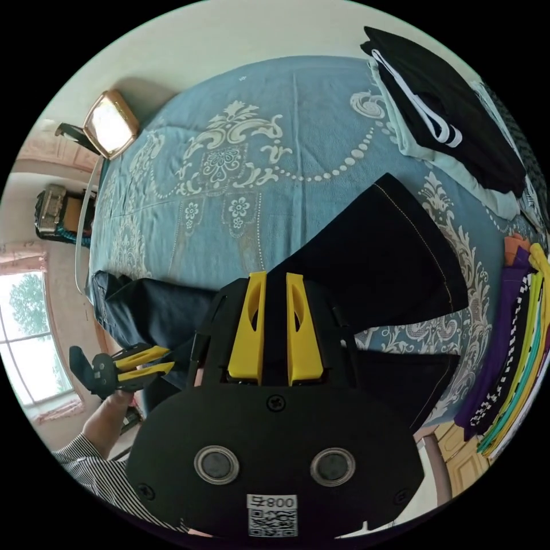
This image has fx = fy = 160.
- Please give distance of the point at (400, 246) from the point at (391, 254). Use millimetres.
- 19mm.
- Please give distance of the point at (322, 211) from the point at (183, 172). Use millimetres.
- 340mm.
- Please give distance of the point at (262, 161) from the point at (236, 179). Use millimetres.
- 57mm.
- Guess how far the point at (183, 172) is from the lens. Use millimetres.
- 296mm.
